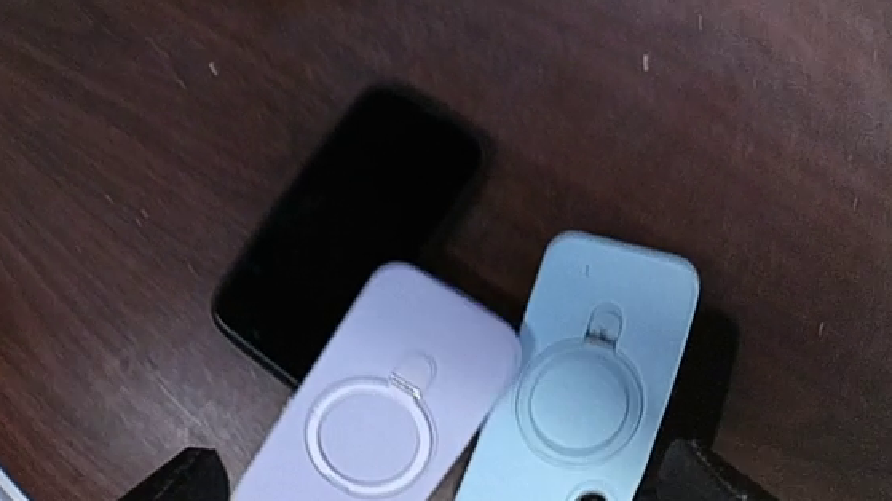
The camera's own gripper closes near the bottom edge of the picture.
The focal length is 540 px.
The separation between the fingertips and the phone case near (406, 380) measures 13.5 centimeters.
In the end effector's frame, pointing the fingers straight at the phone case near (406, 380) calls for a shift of 1.4 centimeters left and 7.5 centimeters down.
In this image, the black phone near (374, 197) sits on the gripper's left.
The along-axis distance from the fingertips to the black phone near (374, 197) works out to 17.6 centimeters.
